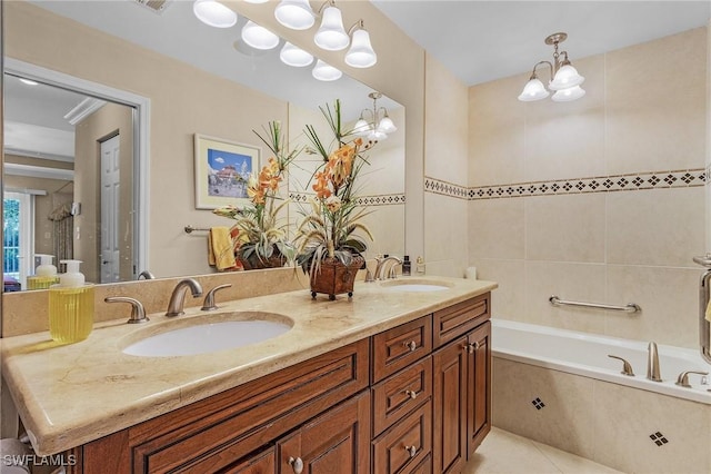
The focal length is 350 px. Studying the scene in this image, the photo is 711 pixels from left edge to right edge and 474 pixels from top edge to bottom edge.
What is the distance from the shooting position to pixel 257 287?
4.58ft

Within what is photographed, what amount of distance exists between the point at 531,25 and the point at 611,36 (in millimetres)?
565

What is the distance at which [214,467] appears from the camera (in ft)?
2.14

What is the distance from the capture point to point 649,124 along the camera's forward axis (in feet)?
7.42

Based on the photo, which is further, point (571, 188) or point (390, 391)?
point (571, 188)

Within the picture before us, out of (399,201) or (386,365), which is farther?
(399,201)

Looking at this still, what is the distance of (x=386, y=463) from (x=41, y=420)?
3.03 ft

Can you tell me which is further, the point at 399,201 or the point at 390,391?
the point at 399,201

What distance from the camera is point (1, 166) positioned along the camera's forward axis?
865 millimetres

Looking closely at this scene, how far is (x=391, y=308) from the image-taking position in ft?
3.99

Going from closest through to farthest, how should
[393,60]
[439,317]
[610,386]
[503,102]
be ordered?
[439,317]
[610,386]
[393,60]
[503,102]

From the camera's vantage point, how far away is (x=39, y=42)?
2.98 feet

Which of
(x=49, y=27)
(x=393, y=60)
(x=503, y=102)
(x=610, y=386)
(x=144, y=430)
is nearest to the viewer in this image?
(x=144, y=430)

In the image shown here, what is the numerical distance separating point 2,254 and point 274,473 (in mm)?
839

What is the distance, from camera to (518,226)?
279cm

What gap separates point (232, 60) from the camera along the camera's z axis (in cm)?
135

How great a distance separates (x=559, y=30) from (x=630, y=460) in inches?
95.1

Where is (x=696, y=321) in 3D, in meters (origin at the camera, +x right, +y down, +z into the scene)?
(2.08, 0.51, 2.15)

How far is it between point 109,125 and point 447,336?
1.38 meters

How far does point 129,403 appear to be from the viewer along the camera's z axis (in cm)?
53

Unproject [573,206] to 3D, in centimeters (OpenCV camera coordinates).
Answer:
(157, -22, 254)

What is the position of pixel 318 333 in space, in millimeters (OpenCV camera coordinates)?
(-95, 245, 900)

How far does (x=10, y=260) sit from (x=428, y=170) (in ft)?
7.06
